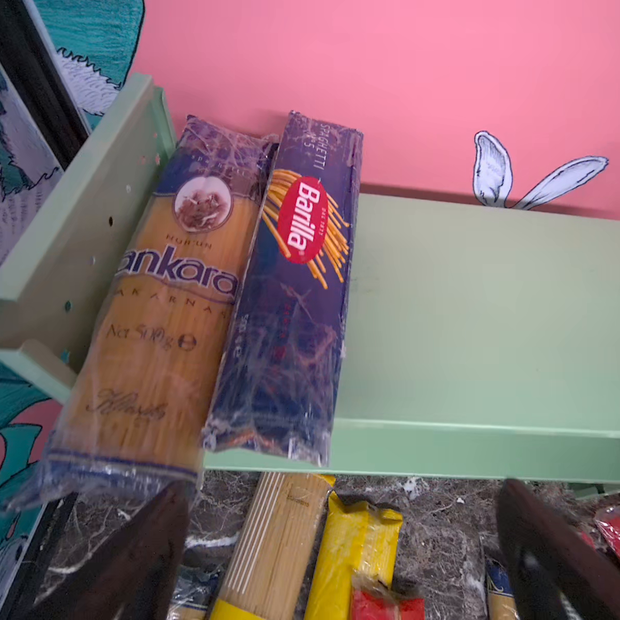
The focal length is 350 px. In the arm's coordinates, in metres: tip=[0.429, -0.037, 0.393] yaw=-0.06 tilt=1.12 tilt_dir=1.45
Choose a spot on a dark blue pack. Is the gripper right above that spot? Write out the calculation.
Dark blue pack: at (299, 290)
Spot straight below the gripper: (297, 564)
Error right in the picture ≈ -0.016 m
Error up in the picture ≈ 0.109 m
Picture right, in the arm's axes = (cos(yaw), sin(yaw)) = (cos(-0.06), sin(-0.06)) = (0.998, -0.060)
Picture up, in the arm's axes = (-sin(yaw), cos(yaw)) = (0.060, 0.998)
Move = error right * picture right + error up * picture up = -0.016 * (0.998, -0.060) + 0.109 * (0.060, 0.998) = (-0.009, 0.110) m
New position = tip + move = (0.429, -0.037) + (-0.009, 0.110) = (0.420, 0.073) m
Distance to move = sqrt((-0.009)^2 + 0.110^2) = 0.110 m
Lined up (within 0.02 m)? 0.110 >= 0.02, so no
